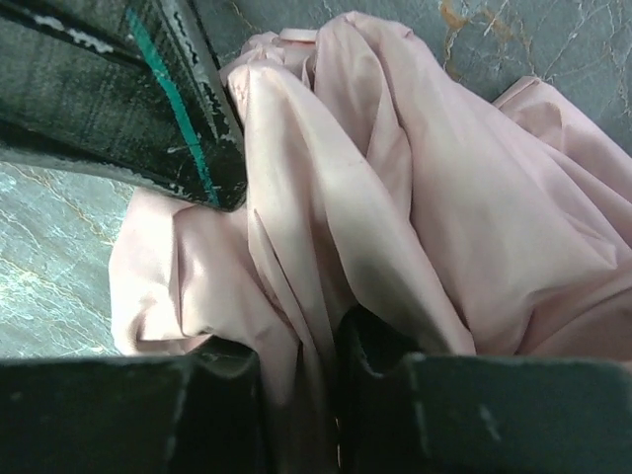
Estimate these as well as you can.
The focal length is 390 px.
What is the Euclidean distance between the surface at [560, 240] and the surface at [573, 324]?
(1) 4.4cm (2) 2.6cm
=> (2) 2.6cm
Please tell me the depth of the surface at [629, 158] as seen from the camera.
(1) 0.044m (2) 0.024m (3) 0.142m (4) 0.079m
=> (3) 0.142m
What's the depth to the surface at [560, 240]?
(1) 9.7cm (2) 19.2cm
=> (1) 9.7cm
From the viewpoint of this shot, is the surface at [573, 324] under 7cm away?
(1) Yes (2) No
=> (2) No
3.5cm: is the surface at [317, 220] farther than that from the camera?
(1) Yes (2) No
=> (1) Yes
